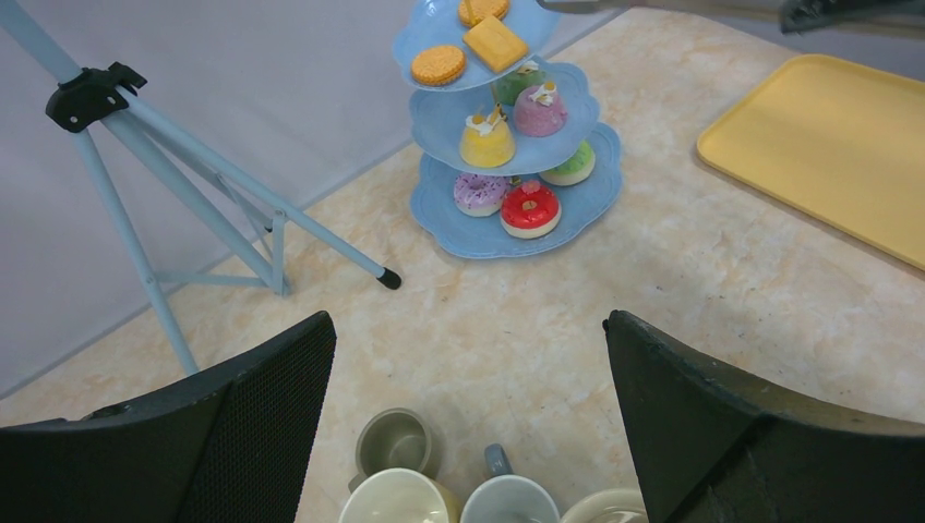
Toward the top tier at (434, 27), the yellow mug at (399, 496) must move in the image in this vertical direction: up.
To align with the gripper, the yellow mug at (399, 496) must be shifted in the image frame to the right.
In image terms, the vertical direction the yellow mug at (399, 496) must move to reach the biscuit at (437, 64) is up.
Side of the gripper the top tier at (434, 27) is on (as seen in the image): left
